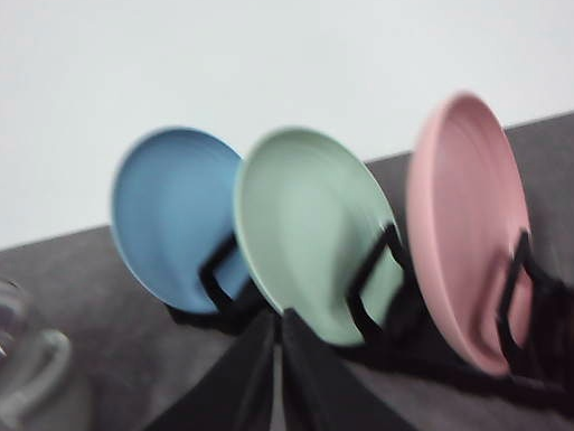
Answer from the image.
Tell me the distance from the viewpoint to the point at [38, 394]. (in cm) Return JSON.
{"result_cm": 35.3}
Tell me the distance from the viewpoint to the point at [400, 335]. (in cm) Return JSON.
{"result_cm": 43.7}
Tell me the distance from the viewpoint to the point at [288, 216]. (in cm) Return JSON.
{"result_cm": 46.3}
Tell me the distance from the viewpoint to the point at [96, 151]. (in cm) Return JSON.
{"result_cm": 79.9}
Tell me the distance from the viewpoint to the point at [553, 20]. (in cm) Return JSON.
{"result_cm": 66.1}
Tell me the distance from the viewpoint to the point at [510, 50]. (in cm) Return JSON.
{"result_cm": 68.5}
